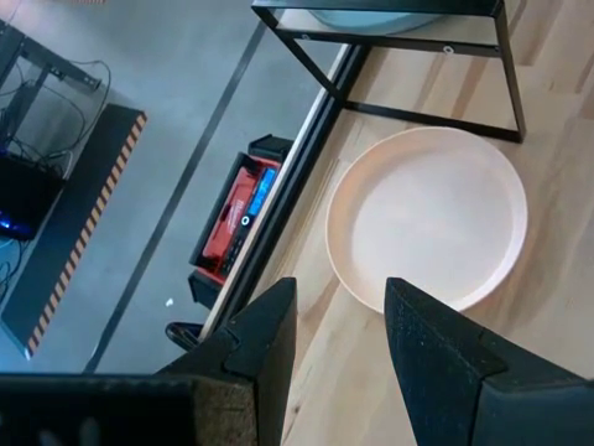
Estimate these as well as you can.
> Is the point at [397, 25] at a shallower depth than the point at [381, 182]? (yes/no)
yes
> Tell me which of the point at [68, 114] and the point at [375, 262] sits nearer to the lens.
the point at [375, 262]
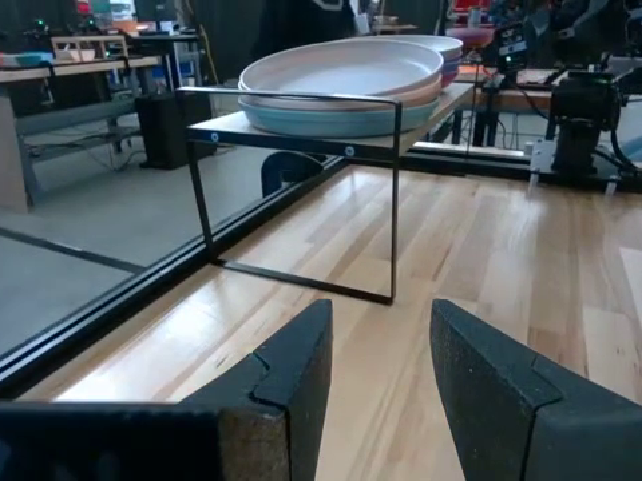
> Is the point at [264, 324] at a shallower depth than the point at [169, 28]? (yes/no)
yes
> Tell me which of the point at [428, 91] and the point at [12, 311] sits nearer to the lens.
the point at [428, 91]
